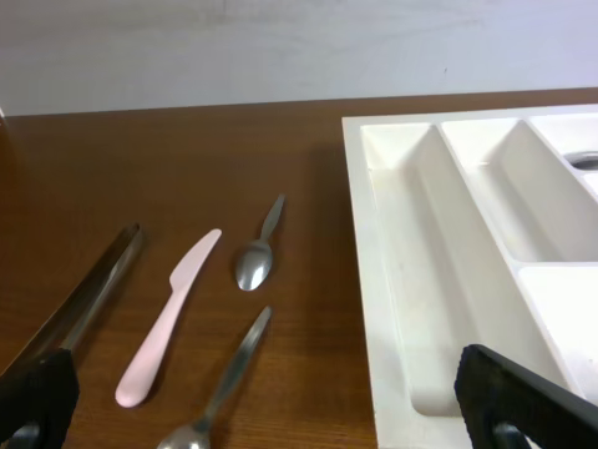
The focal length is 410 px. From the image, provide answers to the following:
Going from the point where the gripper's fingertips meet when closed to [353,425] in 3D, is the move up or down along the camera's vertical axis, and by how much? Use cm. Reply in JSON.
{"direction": "down", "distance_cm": 8.1}

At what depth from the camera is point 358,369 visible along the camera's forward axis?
0.851 ft

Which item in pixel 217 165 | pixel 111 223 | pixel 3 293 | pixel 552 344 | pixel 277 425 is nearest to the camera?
pixel 552 344

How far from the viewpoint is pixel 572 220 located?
1.061 feet

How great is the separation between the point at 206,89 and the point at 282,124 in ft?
0.47

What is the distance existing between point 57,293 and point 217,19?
0.41 metres

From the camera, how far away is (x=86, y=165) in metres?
0.49

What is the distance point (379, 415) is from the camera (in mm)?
184

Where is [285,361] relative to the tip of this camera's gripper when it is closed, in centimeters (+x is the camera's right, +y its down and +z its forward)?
(-0.1, 5.6, 17.2)

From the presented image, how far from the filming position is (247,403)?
0.24 metres

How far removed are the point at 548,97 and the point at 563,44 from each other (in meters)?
0.07

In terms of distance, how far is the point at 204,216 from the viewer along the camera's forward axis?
394 millimetres

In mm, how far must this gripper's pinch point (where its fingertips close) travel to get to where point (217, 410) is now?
171

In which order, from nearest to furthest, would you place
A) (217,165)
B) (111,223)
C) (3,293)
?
(3,293), (111,223), (217,165)

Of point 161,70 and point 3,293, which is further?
point 161,70

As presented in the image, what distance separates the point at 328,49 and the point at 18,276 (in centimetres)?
45.9

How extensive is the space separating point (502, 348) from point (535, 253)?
0.12 metres

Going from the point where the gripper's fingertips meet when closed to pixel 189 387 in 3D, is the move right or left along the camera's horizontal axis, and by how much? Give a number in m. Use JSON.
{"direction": "left", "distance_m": 0.062}

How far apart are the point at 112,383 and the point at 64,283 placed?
0.12 meters

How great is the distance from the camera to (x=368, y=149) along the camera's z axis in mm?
425

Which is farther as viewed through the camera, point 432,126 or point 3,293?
point 432,126

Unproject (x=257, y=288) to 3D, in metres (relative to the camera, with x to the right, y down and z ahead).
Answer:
(-0.033, 0.050, 0.317)

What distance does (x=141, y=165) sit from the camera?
1.573ft

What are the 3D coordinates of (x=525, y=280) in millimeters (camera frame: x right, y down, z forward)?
(138, 34, 257)

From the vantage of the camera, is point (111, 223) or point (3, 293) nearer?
point (3, 293)

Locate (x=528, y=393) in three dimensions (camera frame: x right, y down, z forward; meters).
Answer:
(0.040, 0.030, 0.074)

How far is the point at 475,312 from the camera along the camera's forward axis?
0.28 meters
